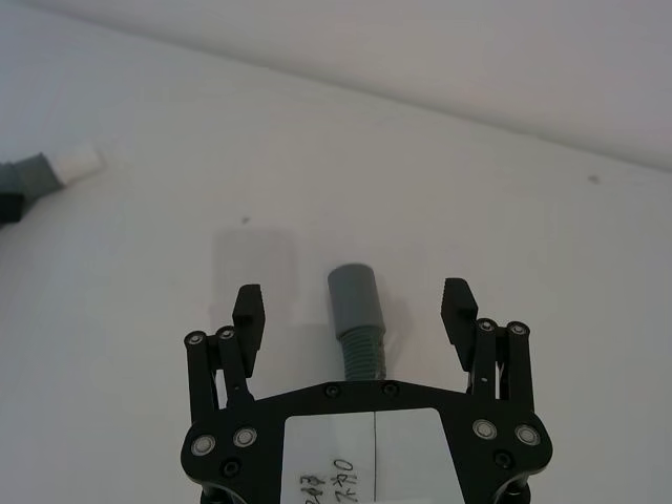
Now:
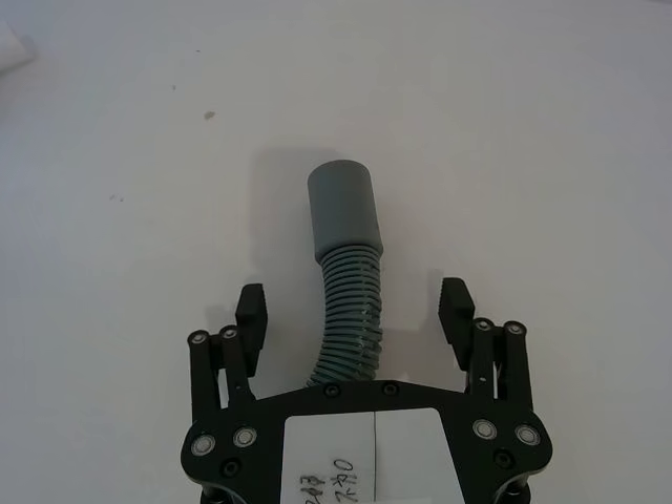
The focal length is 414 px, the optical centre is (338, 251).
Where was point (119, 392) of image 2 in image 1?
[174, 442]
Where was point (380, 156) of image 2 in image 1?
[378, 257]
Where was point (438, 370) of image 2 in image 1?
hidden
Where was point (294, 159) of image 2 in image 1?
[313, 256]
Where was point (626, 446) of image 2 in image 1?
[565, 485]
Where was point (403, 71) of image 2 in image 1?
[395, 191]
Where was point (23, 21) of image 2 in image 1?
[99, 137]
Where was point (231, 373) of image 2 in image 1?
on the gripper
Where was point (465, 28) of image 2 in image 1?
[440, 160]
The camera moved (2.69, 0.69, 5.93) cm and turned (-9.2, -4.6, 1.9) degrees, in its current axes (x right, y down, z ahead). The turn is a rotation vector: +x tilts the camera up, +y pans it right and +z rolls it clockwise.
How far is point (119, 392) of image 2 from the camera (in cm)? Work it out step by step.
In image 1: (174, 442)
Lens distortion: small
With the camera's turn undone = (174, 442) rotated by (9.2, 4.6, -1.9) degrees = (224, 367)
Parallax in x = 224 - 119 = 105 px
Pixels from centre = 224 - 338 = -114 px
Depth = (focal length * move right - pixels from centre * move ahead) / parallax = (414 * 2.69 - (-114) * 5.93) / 105 = (1113.66 - (-676.02)) / 105 = 1789.68 / 105 = 17.0 cm
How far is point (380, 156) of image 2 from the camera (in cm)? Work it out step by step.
In image 1: (378, 257)
Lens distortion: small
With the camera's turn undone = (378, 257) rotated by (9.2, 4.6, -1.9) degrees = (412, 188)
Parallax in x = 412 - 380 = 32 px
Pixels from centre = 412 - 338 = 74 px
Depth = (focal length * move right - pixels from centre * move ahead) / parallax = (414 * 2.69 - 74 * 5.93) / 32 = (1113.66 - 438.82) / 32 = 674.84 / 32 = 21.1 cm
